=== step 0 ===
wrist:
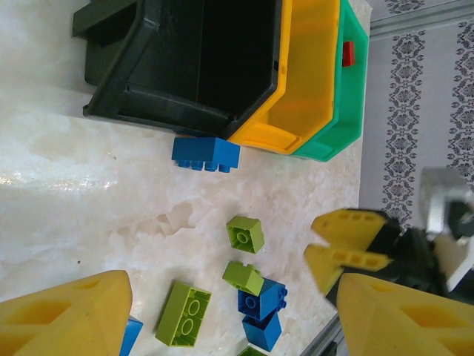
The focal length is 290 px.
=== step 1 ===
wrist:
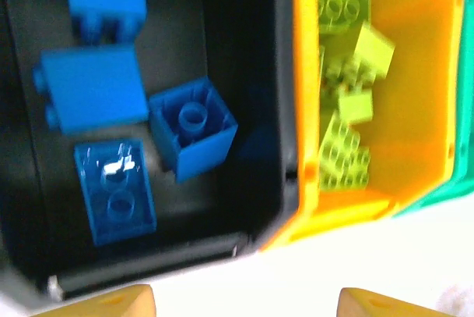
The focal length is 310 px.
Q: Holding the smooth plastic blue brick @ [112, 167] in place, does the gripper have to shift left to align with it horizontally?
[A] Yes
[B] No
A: A
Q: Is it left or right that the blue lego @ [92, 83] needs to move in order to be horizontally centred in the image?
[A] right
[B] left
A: A
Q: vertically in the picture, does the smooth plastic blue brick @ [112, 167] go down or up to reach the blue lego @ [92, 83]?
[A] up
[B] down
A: A
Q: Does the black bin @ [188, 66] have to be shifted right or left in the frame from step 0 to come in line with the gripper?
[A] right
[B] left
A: A
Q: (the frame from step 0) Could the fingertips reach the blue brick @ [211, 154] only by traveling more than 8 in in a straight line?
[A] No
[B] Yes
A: A
